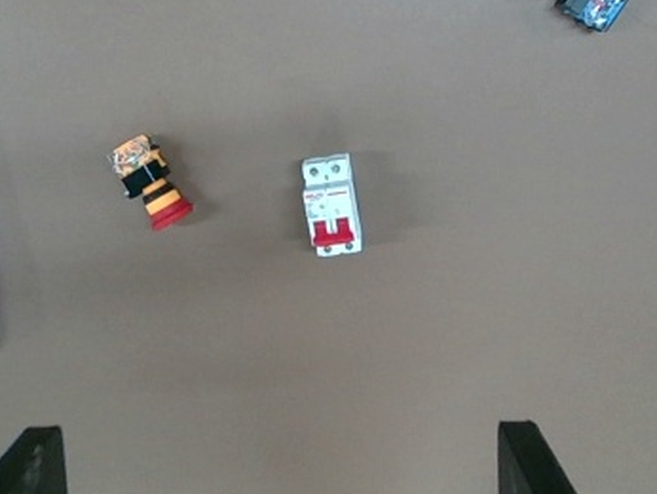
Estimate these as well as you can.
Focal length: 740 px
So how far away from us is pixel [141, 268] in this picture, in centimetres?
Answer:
65.7 cm.
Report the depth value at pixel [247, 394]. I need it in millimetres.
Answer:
686 mm.
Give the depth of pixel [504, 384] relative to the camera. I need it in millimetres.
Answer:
666 mm.
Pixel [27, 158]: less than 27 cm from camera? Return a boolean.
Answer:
False
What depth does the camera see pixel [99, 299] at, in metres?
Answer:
0.669 m.
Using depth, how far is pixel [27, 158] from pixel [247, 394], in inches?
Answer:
11.3 in.
